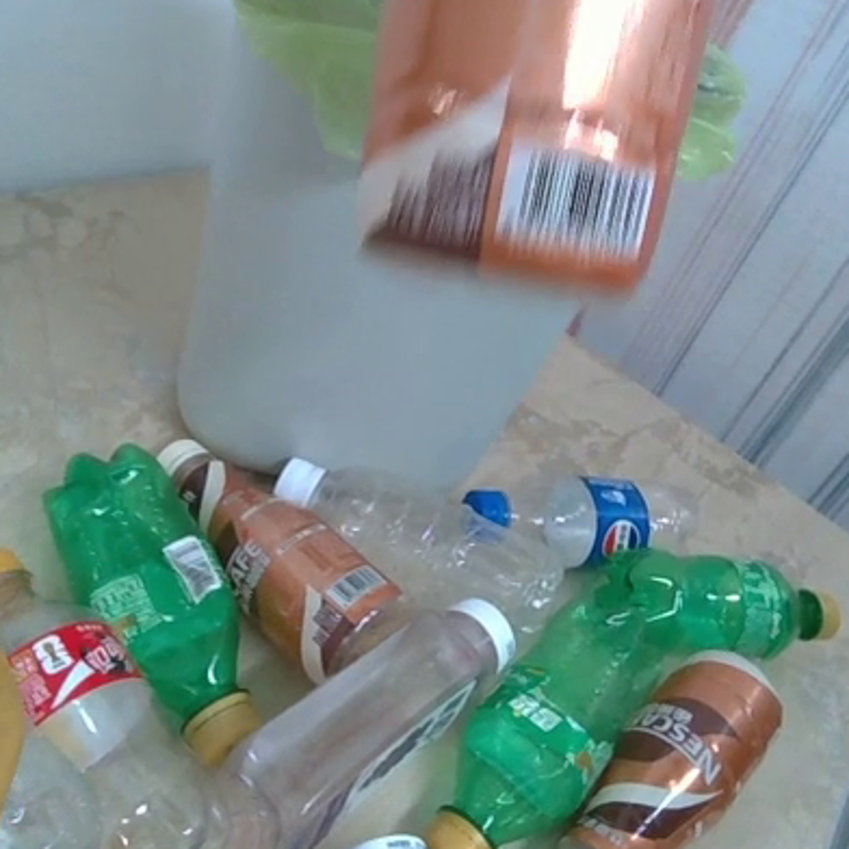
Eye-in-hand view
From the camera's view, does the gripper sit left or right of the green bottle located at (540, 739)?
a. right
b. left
b. left
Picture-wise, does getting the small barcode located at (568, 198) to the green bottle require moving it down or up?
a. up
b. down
b. down
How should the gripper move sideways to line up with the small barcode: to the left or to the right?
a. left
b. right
b. right
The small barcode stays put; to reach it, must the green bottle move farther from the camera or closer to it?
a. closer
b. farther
a. closer
